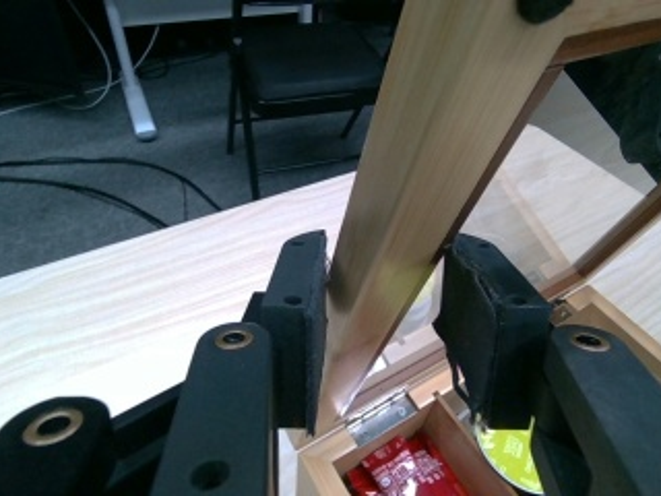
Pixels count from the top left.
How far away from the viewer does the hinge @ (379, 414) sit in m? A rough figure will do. Roughly 0.2 meters
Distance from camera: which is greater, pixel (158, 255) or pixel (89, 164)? Pixel (89, 164)
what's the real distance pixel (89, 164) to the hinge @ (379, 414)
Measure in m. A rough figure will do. Roughly 1.5 meters
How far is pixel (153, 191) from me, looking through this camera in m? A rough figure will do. Roughly 1.4 meters
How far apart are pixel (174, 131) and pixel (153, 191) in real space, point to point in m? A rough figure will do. Roughly 0.3 meters
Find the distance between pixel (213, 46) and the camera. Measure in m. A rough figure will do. Roughly 2.2 meters
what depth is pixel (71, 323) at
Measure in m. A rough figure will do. Roughly 0.3 meters
